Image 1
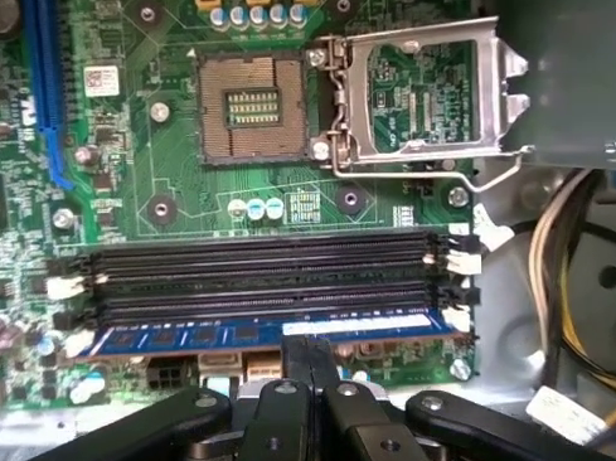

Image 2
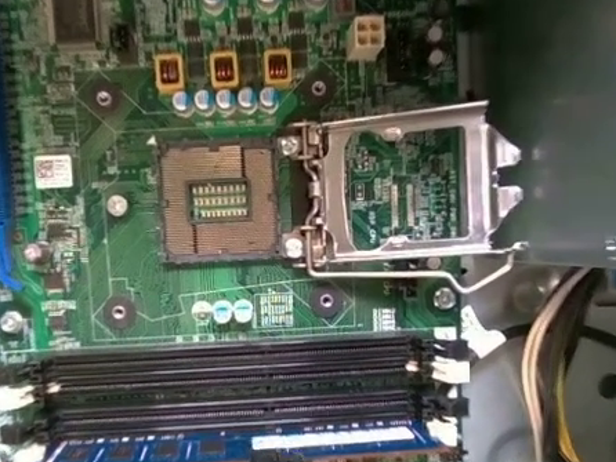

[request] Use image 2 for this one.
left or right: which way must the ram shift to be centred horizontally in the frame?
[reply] Right
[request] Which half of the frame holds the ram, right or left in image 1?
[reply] Left
